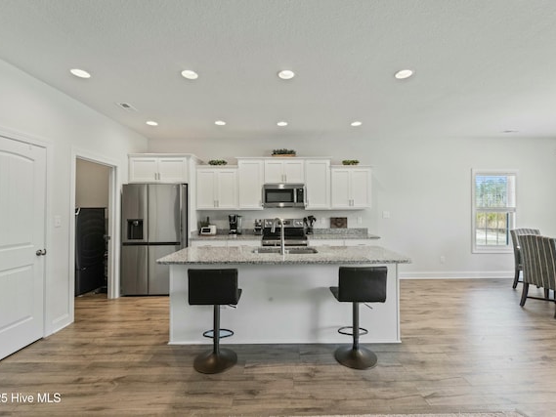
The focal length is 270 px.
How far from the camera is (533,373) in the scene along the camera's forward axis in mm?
2109

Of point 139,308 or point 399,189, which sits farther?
point 399,189

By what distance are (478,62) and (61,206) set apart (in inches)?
179

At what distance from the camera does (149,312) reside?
353cm

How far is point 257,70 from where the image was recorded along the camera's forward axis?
257 centimetres

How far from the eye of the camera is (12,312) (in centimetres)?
252

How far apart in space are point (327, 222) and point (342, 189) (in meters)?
0.71

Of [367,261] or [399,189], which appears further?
[399,189]

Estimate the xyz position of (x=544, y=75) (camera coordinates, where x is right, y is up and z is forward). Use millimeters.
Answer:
(2681, 1334, 2605)

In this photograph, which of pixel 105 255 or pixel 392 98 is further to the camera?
pixel 105 255

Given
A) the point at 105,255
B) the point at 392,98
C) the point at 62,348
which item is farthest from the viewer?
the point at 105,255

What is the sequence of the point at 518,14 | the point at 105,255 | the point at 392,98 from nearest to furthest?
the point at 518,14 < the point at 392,98 < the point at 105,255

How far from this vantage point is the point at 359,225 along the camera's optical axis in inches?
198

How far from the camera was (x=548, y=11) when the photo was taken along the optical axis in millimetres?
1750

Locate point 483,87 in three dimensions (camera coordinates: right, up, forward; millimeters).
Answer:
(2265, 1335, 2878)

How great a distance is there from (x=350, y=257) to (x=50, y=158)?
10.8ft

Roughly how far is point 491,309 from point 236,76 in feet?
14.0

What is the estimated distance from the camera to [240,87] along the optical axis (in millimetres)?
2927

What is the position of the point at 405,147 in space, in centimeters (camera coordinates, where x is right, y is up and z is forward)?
(245, 117, 506)

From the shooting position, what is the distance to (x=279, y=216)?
506cm

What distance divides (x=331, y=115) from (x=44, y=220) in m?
3.69

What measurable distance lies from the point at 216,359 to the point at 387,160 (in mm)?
4428

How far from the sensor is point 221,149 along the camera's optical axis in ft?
16.8
